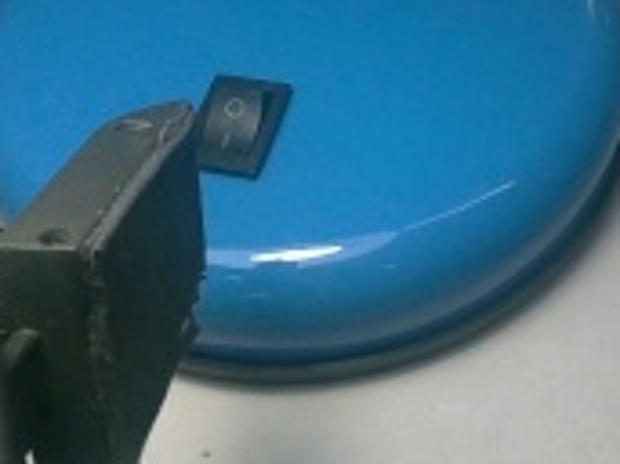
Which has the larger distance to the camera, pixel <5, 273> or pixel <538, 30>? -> pixel <538, 30>
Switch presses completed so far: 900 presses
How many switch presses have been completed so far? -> So far, 900 presses have been completed.
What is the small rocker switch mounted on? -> The shiny blue rounded object
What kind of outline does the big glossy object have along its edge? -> Its edge is smoothly curved, like part of a circle.
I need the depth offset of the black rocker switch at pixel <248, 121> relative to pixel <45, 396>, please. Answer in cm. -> ~6.5 cm
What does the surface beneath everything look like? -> A plain, pale off-white surface
